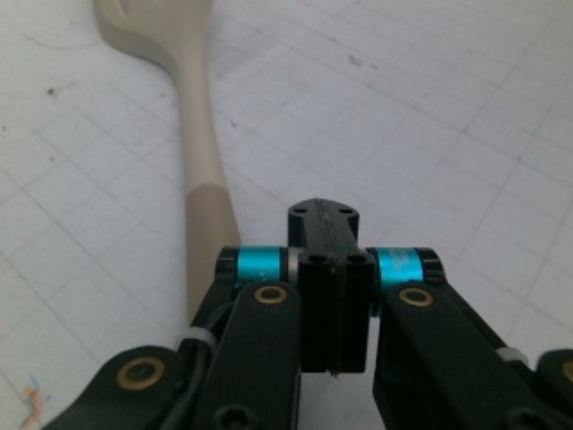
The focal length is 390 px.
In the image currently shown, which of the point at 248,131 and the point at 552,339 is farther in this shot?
the point at 248,131

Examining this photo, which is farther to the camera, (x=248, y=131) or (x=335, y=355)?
(x=248, y=131)

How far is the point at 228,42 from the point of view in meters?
0.202

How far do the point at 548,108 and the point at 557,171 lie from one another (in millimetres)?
38

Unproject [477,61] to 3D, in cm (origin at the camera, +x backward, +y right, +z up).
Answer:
(-19.6, 9.6, 7.7)

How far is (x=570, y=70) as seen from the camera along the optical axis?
19.3cm

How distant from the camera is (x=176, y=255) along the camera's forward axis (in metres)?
0.133

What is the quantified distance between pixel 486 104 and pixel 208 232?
0.461 ft

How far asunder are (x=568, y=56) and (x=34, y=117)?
261mm

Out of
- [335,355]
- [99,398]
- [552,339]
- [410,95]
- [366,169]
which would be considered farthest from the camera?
[410,95]

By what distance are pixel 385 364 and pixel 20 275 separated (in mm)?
123

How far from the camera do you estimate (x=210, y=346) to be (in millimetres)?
61

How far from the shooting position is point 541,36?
21.0 cm

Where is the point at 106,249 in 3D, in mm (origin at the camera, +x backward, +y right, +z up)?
(-134, -63, -12)

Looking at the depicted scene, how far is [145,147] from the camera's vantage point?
0.161 m

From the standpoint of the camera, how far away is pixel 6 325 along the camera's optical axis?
119 mm

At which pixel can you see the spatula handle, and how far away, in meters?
(201, 180), 0.144 meters

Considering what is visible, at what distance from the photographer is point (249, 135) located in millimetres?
165
